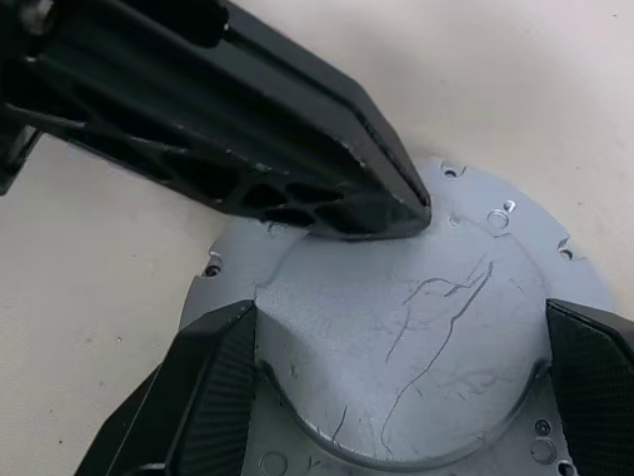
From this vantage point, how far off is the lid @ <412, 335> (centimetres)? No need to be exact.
About 9 cm.

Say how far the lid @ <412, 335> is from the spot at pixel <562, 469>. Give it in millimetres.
roughly 35 mm

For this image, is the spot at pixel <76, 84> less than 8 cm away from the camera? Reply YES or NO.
YES

